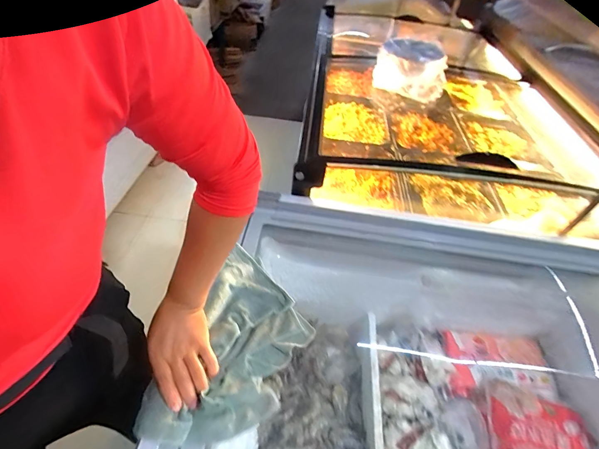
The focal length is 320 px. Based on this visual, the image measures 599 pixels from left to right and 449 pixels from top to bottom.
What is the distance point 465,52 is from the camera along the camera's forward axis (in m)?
2.094

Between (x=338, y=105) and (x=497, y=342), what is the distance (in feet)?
3.234

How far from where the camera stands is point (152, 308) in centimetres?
49.2

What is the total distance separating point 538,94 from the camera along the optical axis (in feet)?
3.575

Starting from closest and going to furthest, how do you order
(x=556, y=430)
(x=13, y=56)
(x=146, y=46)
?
1. (x=13, y=56)
2. (x=146, y=46)
3. (x=556, y=430)

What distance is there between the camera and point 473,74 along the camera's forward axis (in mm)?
1737

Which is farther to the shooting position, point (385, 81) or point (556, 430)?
point (385, 81)

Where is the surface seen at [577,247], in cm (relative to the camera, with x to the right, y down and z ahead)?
(60.5, 5.0, 70.1)

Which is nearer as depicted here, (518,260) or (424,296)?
(518,260)

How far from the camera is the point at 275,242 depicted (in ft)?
2.436

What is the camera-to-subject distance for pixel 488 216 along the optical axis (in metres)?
0.861

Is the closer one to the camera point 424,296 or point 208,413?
point 208,413

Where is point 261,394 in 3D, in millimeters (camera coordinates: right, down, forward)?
(-55, 247, 468)

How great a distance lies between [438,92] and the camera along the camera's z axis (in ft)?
3.314

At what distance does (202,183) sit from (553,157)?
1129 millimetres

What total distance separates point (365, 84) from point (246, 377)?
1.348 metres

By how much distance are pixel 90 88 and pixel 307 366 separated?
797mm

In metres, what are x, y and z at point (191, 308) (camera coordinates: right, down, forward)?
(-0.157, 0.121, 0.467)

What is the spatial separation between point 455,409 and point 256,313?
49.5cm

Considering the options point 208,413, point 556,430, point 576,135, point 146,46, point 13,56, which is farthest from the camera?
point 576,135

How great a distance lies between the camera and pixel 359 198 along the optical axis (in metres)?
0.960

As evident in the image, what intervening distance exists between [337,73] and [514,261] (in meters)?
1.152

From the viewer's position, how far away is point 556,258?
0.702 metres
